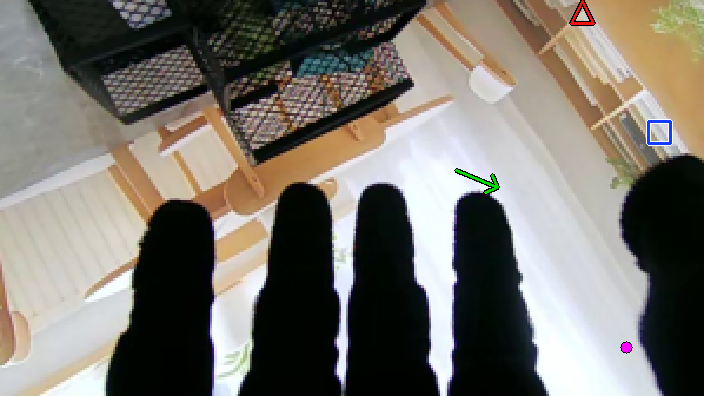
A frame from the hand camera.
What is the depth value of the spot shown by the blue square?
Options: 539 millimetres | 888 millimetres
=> 539 millimetres
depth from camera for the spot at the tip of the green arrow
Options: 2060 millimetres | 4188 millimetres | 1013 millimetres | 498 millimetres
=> 498 millimetres
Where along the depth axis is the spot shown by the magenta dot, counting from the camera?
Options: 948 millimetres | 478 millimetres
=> 478 millimetres
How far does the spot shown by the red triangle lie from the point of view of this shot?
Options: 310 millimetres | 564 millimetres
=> 564 millimetres
